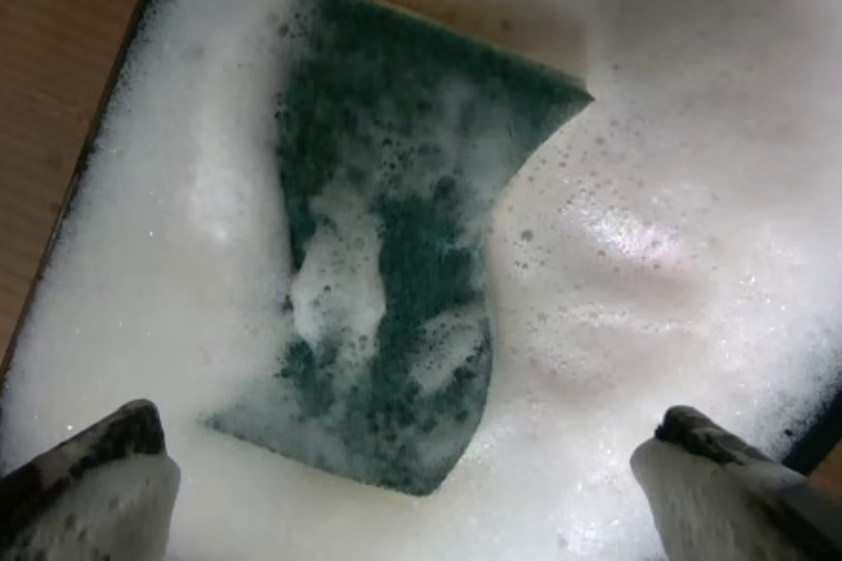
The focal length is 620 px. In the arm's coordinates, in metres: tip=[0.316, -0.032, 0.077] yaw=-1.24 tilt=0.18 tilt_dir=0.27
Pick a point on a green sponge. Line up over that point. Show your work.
Green sponge: pixel (388, 238)
Going straight down, the gripper lands at: (403, 292)
Error right in the picture ≈ -0.003 m
Error up in the picture ≈ 0.013 m
Picture right, in the arm's axes = (cos(yaw), sin(yaw)) = (cos(-1.24), sin(-1.24)) = (0.325, -0.946)
Picture up, in the arm's axes = (-sin(yaw), cos(yaw)) = (0.946, 0.325)
Move = error right * picture right + error up * picture up = -0.003 * (0.325, -0.946) + 0.013 * (0.946, 0.325) = (0.011, 0.007) m
Goal = tip + move = (0.316, -0.032) + (0.011, 0.007) = (0.327, -0.025) m
Length of the move = sqrt(0.011^2 + 0.007^2) = 0.013 m
Lined up to begin with (within 0.02 m)? 0.013 < 0.02, so yes
